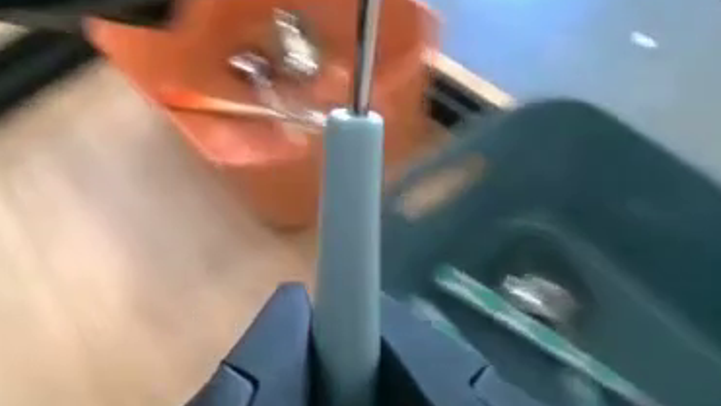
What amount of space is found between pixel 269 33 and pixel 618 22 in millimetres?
1471

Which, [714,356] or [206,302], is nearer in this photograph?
[714,356]

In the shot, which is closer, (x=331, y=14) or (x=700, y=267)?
(x=700, y=267)

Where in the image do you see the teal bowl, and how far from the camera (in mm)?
(665, 243), 294 mm

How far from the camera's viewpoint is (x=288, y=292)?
0.327 ft

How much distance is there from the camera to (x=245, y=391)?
0.066m

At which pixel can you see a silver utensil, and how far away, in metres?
(356, 204), 0.081 metres

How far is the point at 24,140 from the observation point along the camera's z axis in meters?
0.451

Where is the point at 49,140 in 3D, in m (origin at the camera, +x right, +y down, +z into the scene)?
(-0.232, -0.046, 0.447)

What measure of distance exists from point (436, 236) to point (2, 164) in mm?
328

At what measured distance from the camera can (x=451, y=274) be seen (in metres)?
0.318

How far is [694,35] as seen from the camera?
1617mm

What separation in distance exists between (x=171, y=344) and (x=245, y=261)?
0.062 metres

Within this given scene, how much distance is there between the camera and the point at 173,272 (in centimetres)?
36.1

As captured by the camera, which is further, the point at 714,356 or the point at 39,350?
the point at 39,350

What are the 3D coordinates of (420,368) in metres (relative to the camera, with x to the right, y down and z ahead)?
(0.007, 0.019, 0.076)

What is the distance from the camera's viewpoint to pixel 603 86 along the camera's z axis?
1.564m

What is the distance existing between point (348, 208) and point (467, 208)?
0.241 m

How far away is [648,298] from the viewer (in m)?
0.311
